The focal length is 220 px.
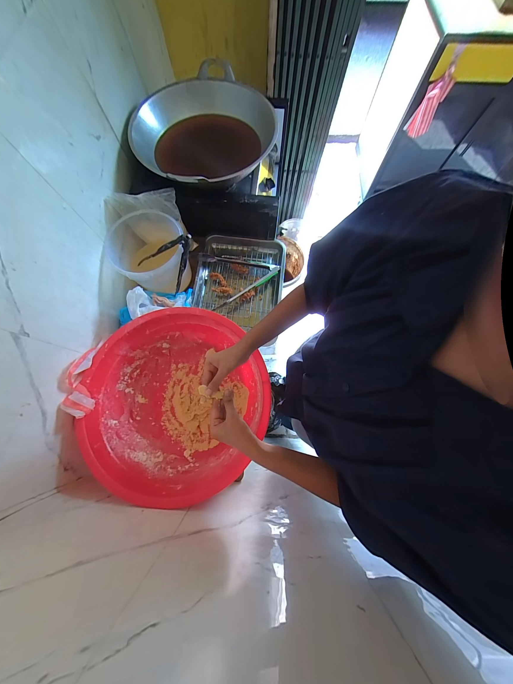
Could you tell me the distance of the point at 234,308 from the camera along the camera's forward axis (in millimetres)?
748

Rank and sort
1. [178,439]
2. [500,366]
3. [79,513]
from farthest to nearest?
[178,439]
[79,513]
[500,366]

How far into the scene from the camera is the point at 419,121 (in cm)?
115.8

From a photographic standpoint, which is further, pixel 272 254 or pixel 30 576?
pixel 272 254

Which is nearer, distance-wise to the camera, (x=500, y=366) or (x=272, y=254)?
(x=500, y=366)

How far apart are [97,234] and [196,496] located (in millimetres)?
658

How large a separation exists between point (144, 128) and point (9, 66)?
302mm

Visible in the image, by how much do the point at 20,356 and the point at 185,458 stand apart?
1.376ft

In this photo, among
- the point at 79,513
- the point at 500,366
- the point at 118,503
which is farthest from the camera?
the point at 118,503

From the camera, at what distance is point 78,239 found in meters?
0.506

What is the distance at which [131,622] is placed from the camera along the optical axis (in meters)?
0.227

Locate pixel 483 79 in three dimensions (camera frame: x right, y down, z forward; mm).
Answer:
(1114, -1289, 1080)

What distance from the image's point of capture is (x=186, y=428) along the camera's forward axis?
0.632 m

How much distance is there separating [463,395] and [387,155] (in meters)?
1.747

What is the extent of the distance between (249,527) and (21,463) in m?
0.436

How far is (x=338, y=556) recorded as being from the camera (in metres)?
0.348

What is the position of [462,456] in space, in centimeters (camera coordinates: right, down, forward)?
(15.0, 8.3, 16.2)

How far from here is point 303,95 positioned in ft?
2.744

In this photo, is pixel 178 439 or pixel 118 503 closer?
pixel 118 503

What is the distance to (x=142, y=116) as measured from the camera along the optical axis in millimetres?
592

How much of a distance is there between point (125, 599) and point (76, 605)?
49mm

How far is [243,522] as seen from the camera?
0.422 meters

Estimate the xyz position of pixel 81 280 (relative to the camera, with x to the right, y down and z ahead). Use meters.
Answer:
(-0.414, -0.145, 0.525)
